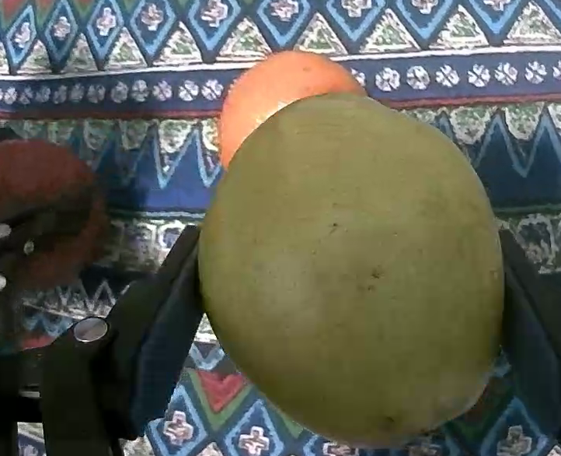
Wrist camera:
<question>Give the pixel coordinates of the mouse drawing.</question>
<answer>I'd need a view that shows the mouse drawing, and this one doesn't.</answer>
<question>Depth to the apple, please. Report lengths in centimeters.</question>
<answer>Approx. 18.4 cm.</answer>
